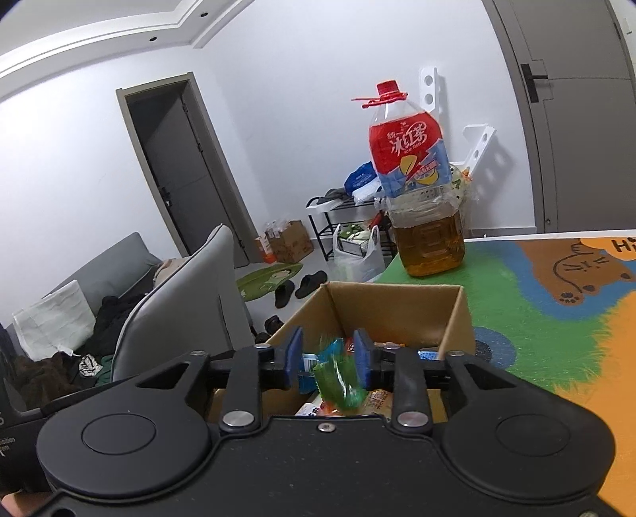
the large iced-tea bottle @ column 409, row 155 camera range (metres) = 0.37
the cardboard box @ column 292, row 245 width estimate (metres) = 0.34
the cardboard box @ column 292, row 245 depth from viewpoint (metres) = 2.54
